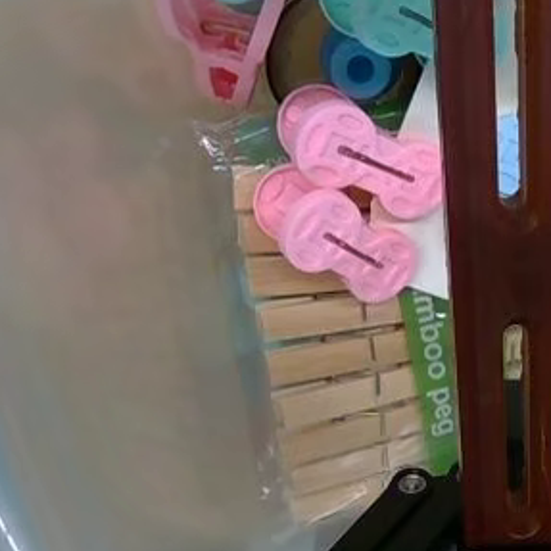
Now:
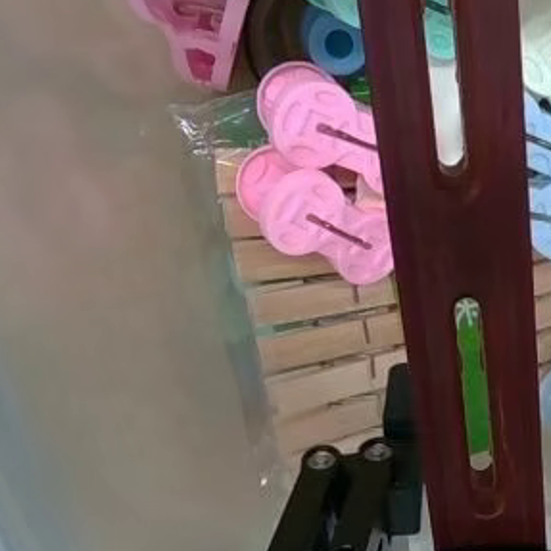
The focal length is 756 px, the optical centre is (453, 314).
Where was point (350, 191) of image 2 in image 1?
[365, 211]
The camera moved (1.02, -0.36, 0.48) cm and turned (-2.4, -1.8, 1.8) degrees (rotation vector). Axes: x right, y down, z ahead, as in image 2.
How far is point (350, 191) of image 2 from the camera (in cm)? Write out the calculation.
In image 1: (365, 211)
Lens distortion: small
Without the rotation = (365, 211) rotated by (2.4, 1.8, -1.8) degrees = (385, 181)
Shift in x = 385 - 350 = 35 px
Pixels from centre = 385 - 453 = -68 px
Depth = (focal length · move right - pixels from centre · move ahead) / shift = (756 · 1.02 - (-68) · 0.48) / 35 = (771.12 - (-32.64)) / 35 = 803.76 / 35 = 23.0 cm
